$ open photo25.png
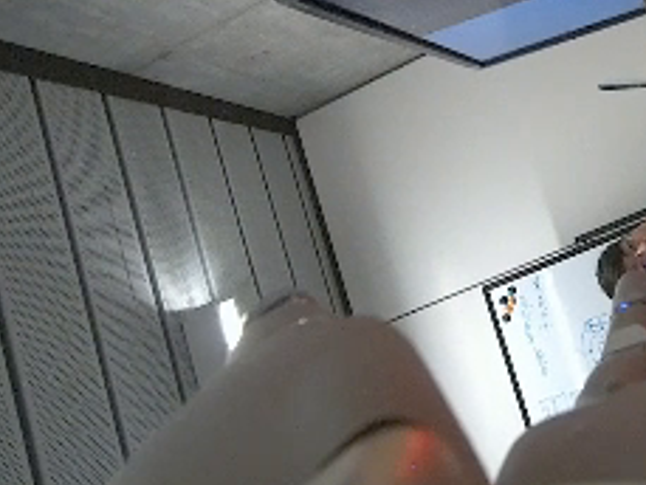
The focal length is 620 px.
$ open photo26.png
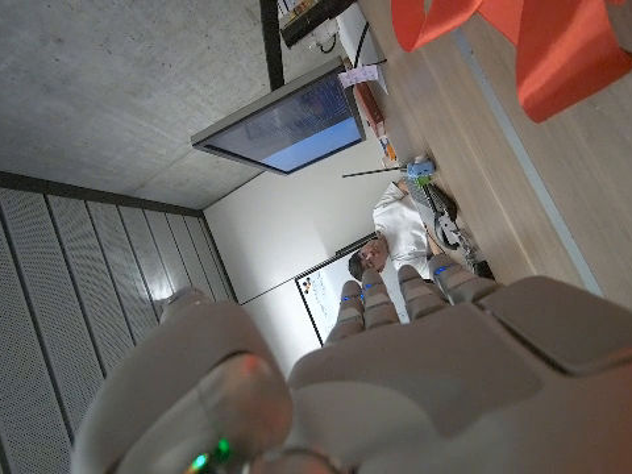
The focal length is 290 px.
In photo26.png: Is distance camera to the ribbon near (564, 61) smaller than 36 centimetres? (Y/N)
Y.

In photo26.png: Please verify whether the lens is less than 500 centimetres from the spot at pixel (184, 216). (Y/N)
Y.

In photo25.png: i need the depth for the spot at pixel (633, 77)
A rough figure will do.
That's 208 centimetres.

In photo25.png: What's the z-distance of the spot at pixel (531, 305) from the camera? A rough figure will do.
I'd estimate 210 centimetres.

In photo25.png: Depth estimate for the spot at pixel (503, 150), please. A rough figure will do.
Roughly 237 centimetres.

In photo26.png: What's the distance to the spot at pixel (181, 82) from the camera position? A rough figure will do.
That's 137 centimetres.

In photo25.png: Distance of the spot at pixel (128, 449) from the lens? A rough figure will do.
Roughly 181 centimetres from the viewpoint.

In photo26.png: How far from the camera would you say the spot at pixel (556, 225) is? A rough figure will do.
26 centimetres, roughly.

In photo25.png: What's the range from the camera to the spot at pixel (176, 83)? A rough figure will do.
Depth: 236 centimetres.

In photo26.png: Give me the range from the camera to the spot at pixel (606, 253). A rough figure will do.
It's roughly 21 centimetres from the lens.

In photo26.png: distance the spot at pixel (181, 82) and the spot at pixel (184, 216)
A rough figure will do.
approx 129 centimetres

